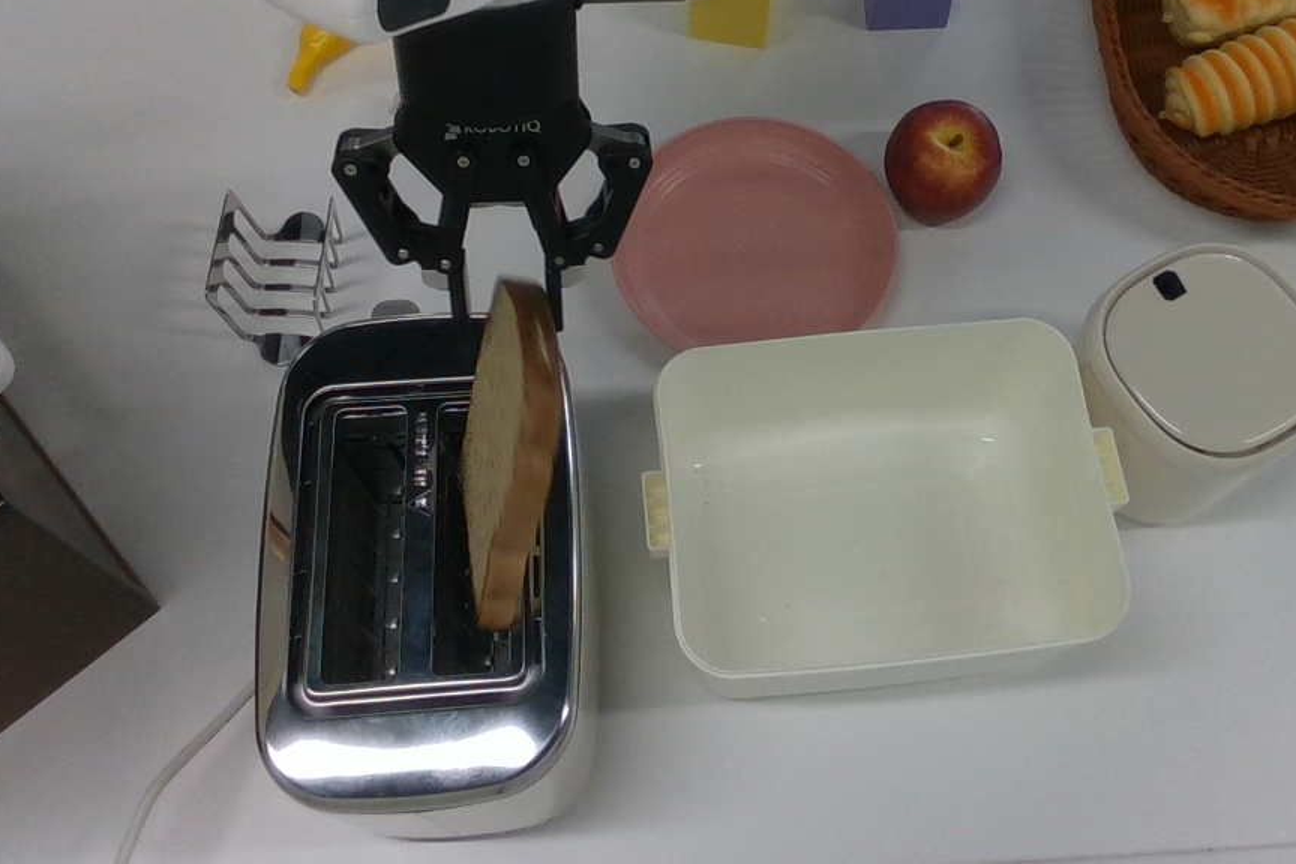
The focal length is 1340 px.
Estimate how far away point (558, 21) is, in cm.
52.6
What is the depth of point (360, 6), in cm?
45.2
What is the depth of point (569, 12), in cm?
53.2
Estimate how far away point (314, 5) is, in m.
0.459
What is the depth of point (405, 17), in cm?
46.8
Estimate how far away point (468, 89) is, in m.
0.523
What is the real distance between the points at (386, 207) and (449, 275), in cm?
4.5
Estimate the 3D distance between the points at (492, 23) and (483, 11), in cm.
1.6
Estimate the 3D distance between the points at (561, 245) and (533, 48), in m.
0.110
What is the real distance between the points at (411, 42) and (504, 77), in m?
0.038
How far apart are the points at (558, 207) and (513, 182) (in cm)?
2.4
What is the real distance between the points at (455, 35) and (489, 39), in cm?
1.3
